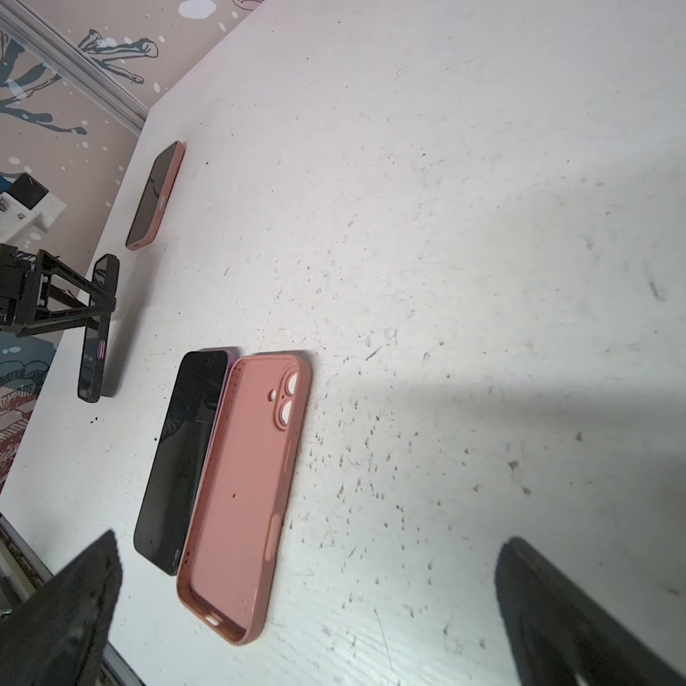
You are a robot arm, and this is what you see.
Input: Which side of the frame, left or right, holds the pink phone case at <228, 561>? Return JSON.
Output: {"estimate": "left"}
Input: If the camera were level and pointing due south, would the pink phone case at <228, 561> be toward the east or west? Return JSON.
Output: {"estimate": "east"}
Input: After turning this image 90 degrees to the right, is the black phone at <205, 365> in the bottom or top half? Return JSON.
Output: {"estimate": "top"}
